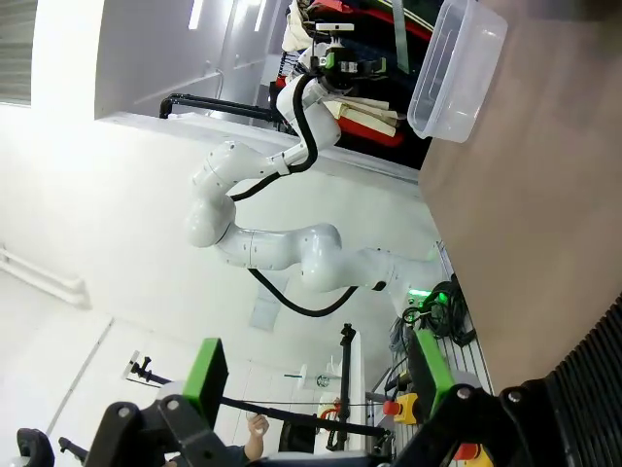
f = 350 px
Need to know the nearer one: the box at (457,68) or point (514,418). Point (514,418)
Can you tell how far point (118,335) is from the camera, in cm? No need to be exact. 276 centimeters
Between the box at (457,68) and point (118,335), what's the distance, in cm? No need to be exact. 321 centimeters
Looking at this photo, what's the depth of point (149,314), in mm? 2790 millimeters
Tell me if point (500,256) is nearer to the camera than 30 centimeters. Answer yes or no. No
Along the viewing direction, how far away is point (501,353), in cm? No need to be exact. 41 centimeters
